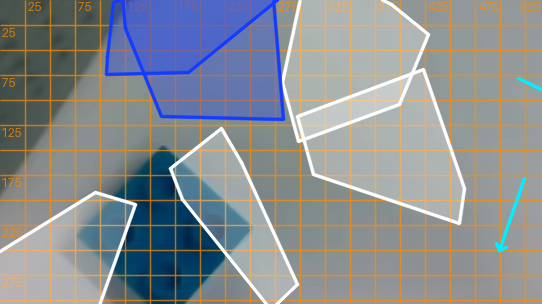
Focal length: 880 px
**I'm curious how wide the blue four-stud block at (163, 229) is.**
~3.1 cm.

